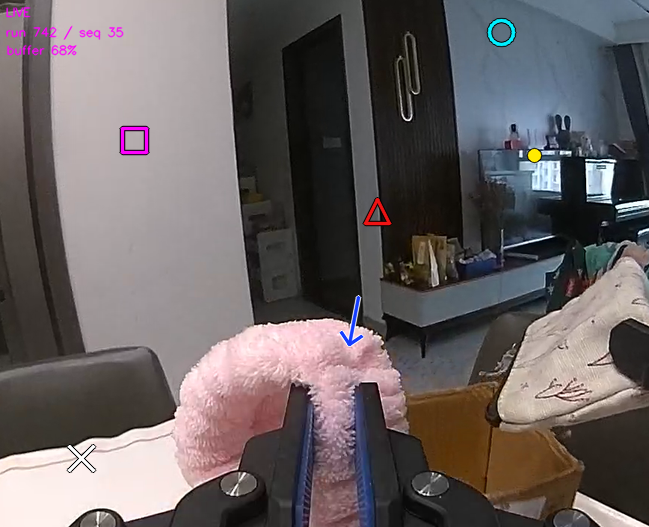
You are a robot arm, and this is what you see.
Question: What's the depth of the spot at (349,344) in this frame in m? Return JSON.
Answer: {"estimate_m": 0.13}

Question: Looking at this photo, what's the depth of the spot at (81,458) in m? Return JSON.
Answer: {"estimate_m": 0.54}

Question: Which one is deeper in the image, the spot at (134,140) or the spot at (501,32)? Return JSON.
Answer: {"estimate": "spot at (501,32)"}

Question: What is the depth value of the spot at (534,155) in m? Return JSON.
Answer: {"estimate_m": 3.16}

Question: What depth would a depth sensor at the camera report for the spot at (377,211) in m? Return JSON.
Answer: {"estimate_m": 2.73}

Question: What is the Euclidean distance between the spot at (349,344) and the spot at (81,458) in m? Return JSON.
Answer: {"estimate_m": 0.59}

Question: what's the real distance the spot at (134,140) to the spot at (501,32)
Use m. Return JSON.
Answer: {"estimate_m": 2.92}

